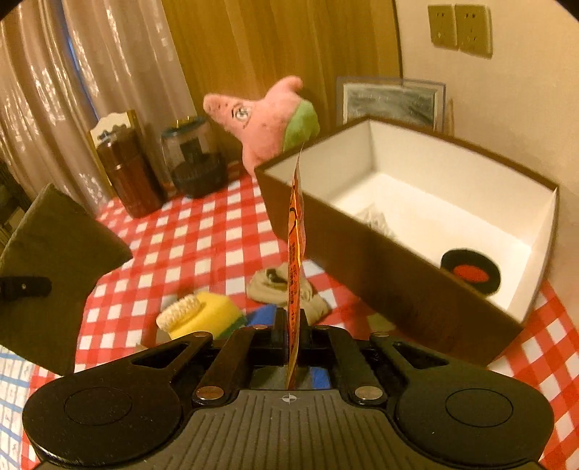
additional distance the surface at (136, 55) beyond the surface at (463, 83): 62 cm.
the surface at (97, 346) or the surface at (369, 380) in front: The surface at (369, 380).
the surface at (408, 113) range from camera: 42 cm.
the surface at (184, 57) distance from lens: 44 cm.
d(the surface at (136, 55), the surface at (369, 380)): 159 cm.
the surface at (253, 57) depth value: 47 cm.
